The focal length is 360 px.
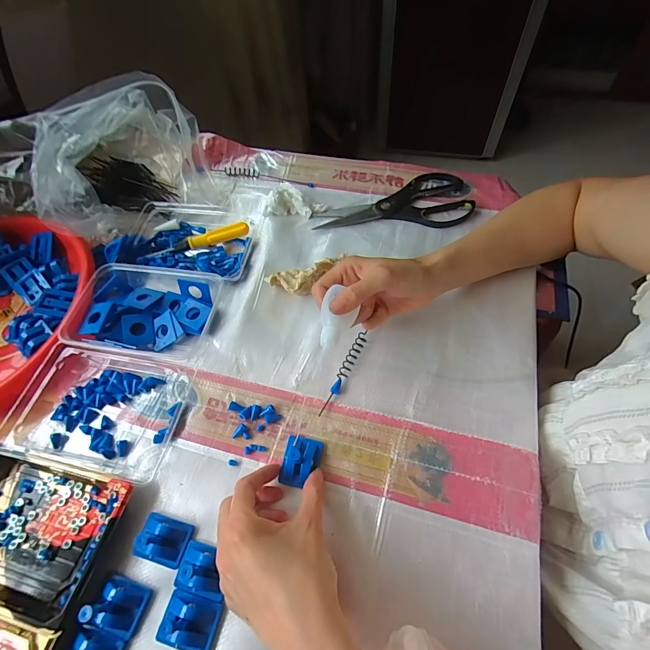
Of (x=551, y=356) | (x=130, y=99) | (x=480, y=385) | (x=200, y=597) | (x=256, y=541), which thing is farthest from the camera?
(x=551, y=356)

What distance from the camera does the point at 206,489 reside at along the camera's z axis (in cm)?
33.5

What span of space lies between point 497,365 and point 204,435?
0.314 meters

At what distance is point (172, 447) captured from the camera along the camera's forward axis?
36.0 cm

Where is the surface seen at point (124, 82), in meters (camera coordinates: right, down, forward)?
(-0.288, -0.348, 0.511)

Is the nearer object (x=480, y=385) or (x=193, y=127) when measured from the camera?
(x=480, y=385)

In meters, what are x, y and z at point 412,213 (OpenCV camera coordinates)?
(0.123, -0.157, 0.501)

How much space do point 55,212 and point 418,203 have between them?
50.1 cm

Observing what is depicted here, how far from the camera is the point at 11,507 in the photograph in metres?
0.337

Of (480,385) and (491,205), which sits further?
(491,205)

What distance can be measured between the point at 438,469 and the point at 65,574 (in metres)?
0.339

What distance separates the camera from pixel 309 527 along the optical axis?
0.890 feet

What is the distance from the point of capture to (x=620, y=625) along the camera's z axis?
10.03 inches

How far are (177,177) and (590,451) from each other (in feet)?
1.925

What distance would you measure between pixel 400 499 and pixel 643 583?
7.13 inches

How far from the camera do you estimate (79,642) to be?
10.72 inches

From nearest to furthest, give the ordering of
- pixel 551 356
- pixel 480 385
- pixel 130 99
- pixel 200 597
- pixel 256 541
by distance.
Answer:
pixel 256 541, pixel 200 597, pixel 480 385, pixel 130 99, pixel 551 356

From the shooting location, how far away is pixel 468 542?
0.982 ft

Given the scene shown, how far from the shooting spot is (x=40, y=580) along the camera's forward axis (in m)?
0.306

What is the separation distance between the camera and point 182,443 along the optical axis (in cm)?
36.2

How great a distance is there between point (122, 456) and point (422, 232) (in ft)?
1.460

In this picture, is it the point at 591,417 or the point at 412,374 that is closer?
the point at 591,417

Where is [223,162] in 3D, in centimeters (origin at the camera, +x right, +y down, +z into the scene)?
(-17.3, -27.5, 60.3)
